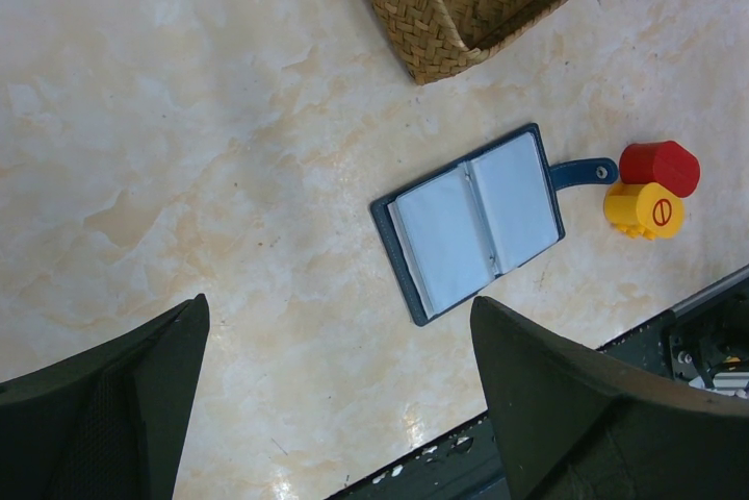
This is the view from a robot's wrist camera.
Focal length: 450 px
Looking at the image, is the woven tray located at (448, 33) situated on the gripper's left or right? Tell me briefly.
Answer: The answer is right.
Checking: how far is the woven tray from my camera right now? Tell me briefly.
Answer: I'd estimate 26.3 centimetres.
